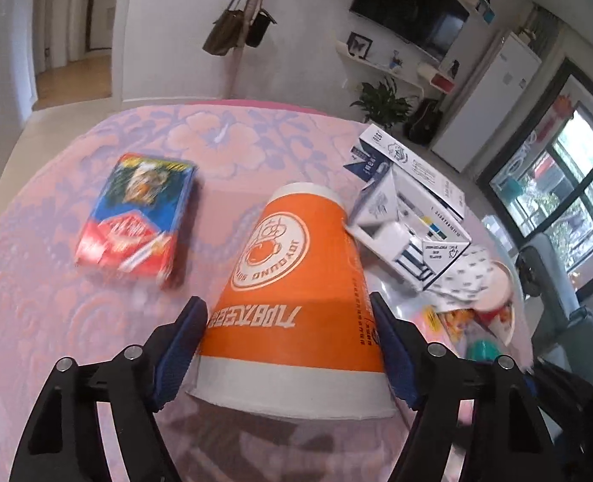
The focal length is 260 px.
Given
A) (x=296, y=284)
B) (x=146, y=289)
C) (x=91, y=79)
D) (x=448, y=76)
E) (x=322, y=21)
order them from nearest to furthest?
(x=296, y=284) → (x=146, y=289) → (x=322, y=21) → (x=91, y=79) → (x=448, y=76)

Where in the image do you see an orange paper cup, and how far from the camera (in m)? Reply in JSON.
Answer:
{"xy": [286, 274], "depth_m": 0.100}

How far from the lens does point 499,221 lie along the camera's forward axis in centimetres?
234.9

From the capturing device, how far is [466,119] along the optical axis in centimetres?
201.7

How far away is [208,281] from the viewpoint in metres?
0.150

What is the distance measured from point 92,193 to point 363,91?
207.5cm

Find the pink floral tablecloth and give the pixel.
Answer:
[53,291]

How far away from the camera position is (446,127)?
218.4cm

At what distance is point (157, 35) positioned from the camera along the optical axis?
0.961 metres

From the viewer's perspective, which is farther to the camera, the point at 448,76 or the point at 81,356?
the point at 448,76

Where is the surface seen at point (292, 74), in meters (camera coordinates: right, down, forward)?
(-0.015, -1.143, 1.542)

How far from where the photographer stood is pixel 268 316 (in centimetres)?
8.6

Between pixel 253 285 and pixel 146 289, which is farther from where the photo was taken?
pixel 146 289

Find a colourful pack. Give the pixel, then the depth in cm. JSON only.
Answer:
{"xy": [137, 214], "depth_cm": 13.5}

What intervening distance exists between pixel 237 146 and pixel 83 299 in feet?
0.588

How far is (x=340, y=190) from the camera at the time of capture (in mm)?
238

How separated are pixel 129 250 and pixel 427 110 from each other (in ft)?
9.069

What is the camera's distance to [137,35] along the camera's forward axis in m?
0.902

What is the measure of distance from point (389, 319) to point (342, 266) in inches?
1.20

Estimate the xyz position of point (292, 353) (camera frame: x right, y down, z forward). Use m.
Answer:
(-0.001, 0.035, 0.075)
